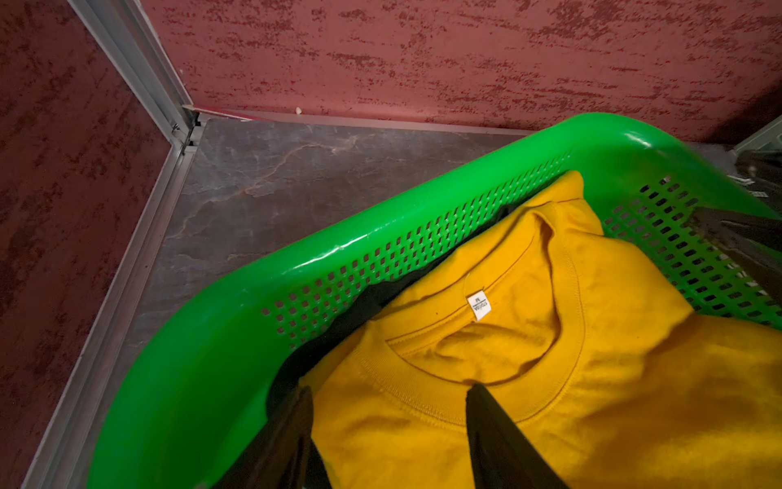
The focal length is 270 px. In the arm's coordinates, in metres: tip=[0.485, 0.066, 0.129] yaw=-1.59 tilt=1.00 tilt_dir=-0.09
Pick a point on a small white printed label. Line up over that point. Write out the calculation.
Small white printed label: pixel (479, 302)
Where the gripper would land: (376, 403)
Error right in the image: about 0.075 m
Error up in the image: about 0.059 m
Image right, in the arm's axes = (cos(yaw), sin(yaw)) = (cos(-1.59), sin(-1.59)) = (-0.019, -1.000)
Image up, in the arm's axes = (-sin(yaw), cos(yaw)) = (1.000, -0.019)
Move = error right * image right + error up * image up = 0.075 * (-0.019, -1.000) + 0.059 * (1.000, -0.019) = (0.058, -0.076) m
New position = tip + move = (0.485, 0.066) + (0.058, -0.076) = (0.543, -0.010) m
Length of the move = sqrt(0.058^2 + (-0.076)^2) = 0.096 m
Lined up before the move (within 0.02 m)? 0.096 >= 0.02, so no
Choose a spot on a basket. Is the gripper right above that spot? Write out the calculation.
Basket: pixel (185, 416)
Where the gripper would land: (376, 403)
Error right in the image: about -0.083 m
Error up in the image: about -0.006 m
Image right, in the arm's axes = (cos(yaw), sin(yaw)) = (cos(-1.59), sin(-1.59)) = (-0.019, -1.000)
Image up, in the arm's axes = (-sin(yaw), cos(yaw)) = (1.000, -0.019)
Move = error right * image right + error up * image up = -0.083 * (-0.019, -1.000) + (-0.006) * (1.000, -0.019) = (-0.004, 0.083) m
New position = tip + move = (0.485, 0.066) + (-0.004, 0.083) = (0.481, 0.149) m
Length of the move = sqrt((-0.004)^2 + 0.083^2) = 0.083 m
Lined up (within 0.02 m)? 0.083 >= 0.02, so no
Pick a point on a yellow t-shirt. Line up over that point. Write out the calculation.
Yellow t-shirt: pixel (639, 389)
Where the gripper would land: (376, 403)
Error right in the image: about 0.178 m
Error up in the image: about 0.006 m
Image right, in the arm's axes = (cos(yaw), sin(yaw)) = (cos(-1.59), sin(-1.59)) = (-0.019, -1.000)
Image up, in the arm's axes = (-sin(yaw), cos(yaw)) = (1.000, -0.019)
Move = error right * image right + error up * image up = 0.178 * (-0.019, -1.000) + 0.006 * (1.000, -0.019) = (0.003, -0.178) m
New position = tip + move = (0.485, 0.066) + (0.003, -0.178) = (0.488, -0.112) m
Length of the move = sqrt(0.003^2 + (-0.178)^2) = 0.178 m
Lined up before the move (within 0.02 m)? 0.178 >= 0.02, so no
